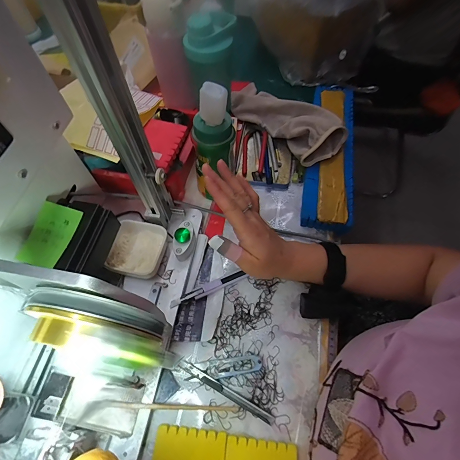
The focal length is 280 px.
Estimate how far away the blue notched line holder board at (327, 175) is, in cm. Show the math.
Edges: (327, 87), (326, 231)
Real span across the line of sight ≈ 26.4 cm
Span in pixels = √((327 - 326)² + (231 - 87)²) = 144 px
Depth = focal length · real span / span in pixels = 280 · 26.4 / 144 = 51.3 cm
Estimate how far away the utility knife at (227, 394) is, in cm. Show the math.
Edges: (180, 362), (273, 421)
Real span across the line of sight ≈ 14.0 cm
Span in pixels = √((273 - 180)² + (421 - 362)²) = 110 px
Depth = focal length · real span / span in pixels = 280 · 14.0 / 110 = 35.6 cm
